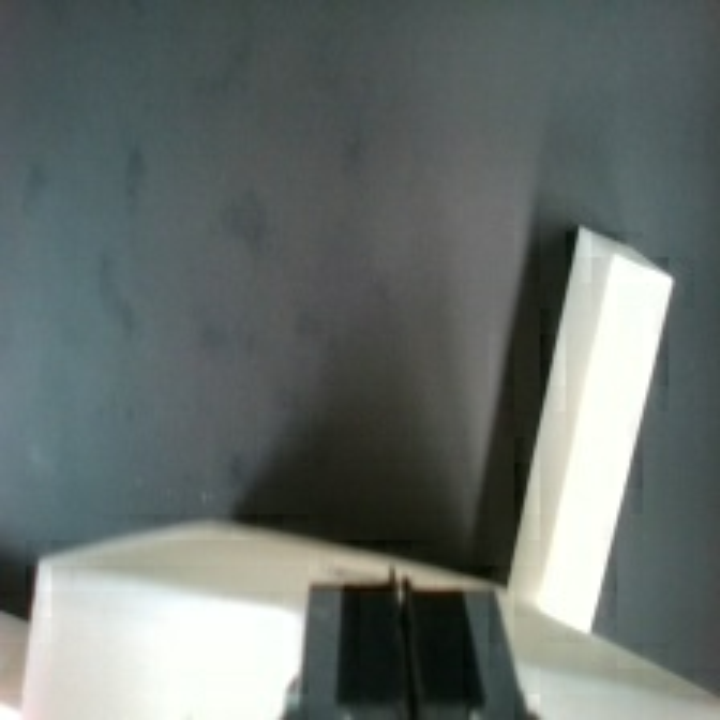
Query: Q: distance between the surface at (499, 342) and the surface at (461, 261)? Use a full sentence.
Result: The surface at (499, 342) and the surface at (461, 261) sit about 0.024 m from each other.
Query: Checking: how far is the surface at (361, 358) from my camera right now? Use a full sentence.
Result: The range from the camera to the surface at (361, 358) is 0.204 m.
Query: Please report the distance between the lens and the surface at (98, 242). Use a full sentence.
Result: From the lens, the surface at (98, 242) is about 0.198 m away.
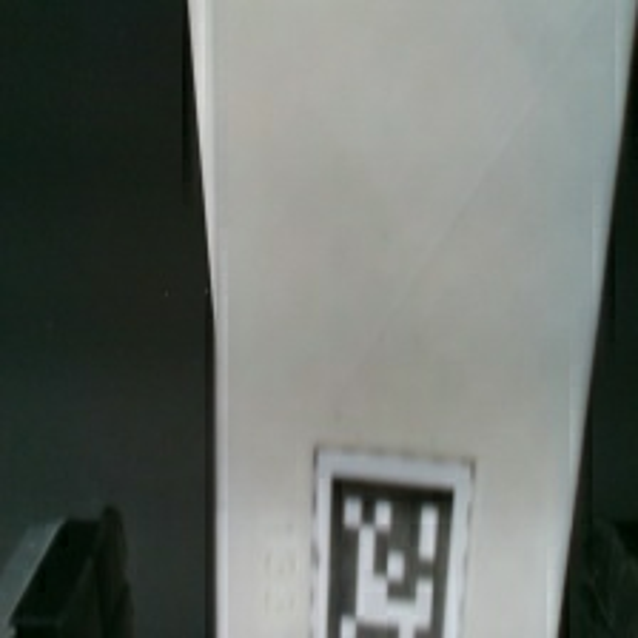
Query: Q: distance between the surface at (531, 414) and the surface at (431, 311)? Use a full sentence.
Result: The surface at (531, 414) and the surface at (431, 311) sit about 0.018 m from each other.
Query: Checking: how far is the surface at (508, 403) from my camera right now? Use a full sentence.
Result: The range from the camera to the surface at (508, 403) is 0.070 m.
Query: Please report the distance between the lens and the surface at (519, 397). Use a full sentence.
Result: From the lens, the surface at (519, 397) is about 0.070 m away.
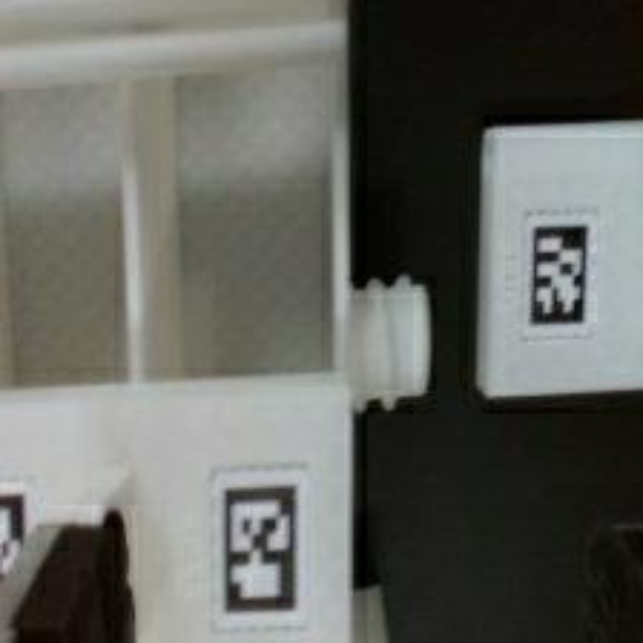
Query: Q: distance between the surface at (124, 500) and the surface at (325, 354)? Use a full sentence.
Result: The surface at (124, 500) and the surface at (325, 354) sit about 0.080 m from each other.
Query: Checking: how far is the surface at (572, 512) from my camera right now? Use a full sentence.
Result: The range from the camera to the surface at (572, 512) is 0.183 m.
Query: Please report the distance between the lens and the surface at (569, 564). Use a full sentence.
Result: From the lens, the surface at (569, 564) is about 0.185 m away.
